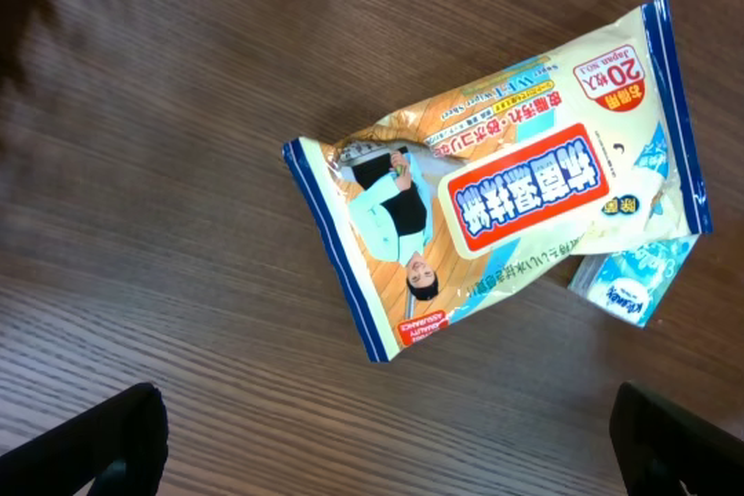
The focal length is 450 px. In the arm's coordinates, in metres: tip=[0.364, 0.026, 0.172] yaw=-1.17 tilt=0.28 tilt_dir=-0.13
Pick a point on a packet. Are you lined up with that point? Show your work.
Packet: pixel (466, 192)
Spot straight below the gripper: (347, 253)
Offset right in the picture ≈ 0.066 m
Offset up in the picture ≈ 0.032 m
Picture right, in the arm's axes = (cos(yaw), sin(yaw)) = (cos(-1.17), sin(-1.17)) = (0.390, -0.921)
Picture up, in the arm's axes = (-sin(yaw), cos(yaw)) = (0.921, 0.390)
Move = offset right · picture right + offset up · picture up = 0.066 · (0.390, -0.921) + 0.032 · (0.921, 0.390) = (0.055, -0.048) m
Target = tip + move = (0.364, 0.026) + (0.055, -0.048) = (0.419, -0.022) m
Length of the move = √(0.055² + (-0.048)²) = 0.073 m
Lined up (within 0.02 m)? 0.073 ≥ 0.02, so no
